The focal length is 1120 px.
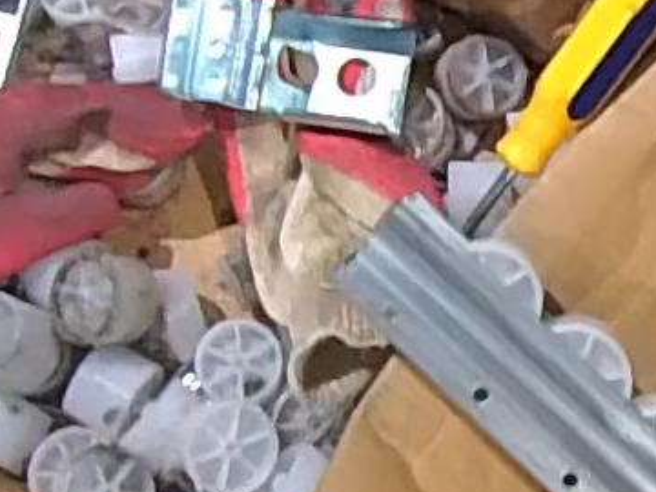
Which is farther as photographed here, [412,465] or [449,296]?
[412,465]

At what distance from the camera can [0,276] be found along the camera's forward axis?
0.45 m

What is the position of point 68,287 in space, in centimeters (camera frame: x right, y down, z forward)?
(-10.1, 1.6, 44.6)

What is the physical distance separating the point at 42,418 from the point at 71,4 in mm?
181

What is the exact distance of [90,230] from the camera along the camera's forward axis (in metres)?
0.46

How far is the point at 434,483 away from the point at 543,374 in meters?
0.07

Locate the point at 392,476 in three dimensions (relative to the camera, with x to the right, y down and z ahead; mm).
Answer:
(22, 77, 378)

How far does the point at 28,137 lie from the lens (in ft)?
1.42

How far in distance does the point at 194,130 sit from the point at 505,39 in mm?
138

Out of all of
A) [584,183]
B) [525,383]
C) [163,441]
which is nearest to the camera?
[525,383]

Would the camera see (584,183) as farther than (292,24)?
No

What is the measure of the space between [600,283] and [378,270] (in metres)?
0.09

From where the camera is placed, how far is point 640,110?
379mm

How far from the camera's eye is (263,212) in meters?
0.46

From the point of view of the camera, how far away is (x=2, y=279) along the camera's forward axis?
1.473 feet

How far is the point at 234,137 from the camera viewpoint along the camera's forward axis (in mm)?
462

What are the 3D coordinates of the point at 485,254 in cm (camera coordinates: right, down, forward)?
(4.8, 0.2, 34.3)

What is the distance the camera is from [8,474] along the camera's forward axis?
45.3 centimetres

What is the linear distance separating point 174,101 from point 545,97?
0.487 ft

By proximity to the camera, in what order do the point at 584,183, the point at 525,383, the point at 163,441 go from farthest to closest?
the point at 163,441 → the point at 584,183 → the point at 525,383

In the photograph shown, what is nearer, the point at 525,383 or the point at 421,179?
the point at 525,383

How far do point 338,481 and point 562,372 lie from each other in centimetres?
8.6

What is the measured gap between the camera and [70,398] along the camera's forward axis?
45.8 cm
